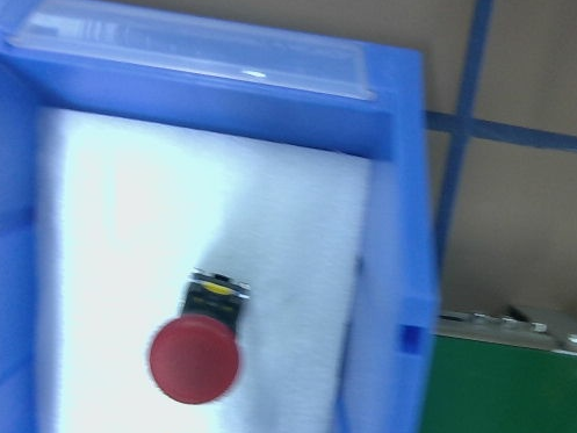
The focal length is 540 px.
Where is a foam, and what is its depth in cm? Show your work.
Location: (145, 202)
Opposite edges: (38, 320), (339, 363)
Size in the image = sqrt((339 - 38)^2 + (363 - 320)^2) = 304 px
True size: about 15.4 cm
Depth = focal length * true size / size in the image = 540 * 15.4 / 304 = 27.4 cm
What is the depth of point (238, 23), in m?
0.261
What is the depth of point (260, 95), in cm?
22.8
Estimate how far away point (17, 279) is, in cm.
24.5
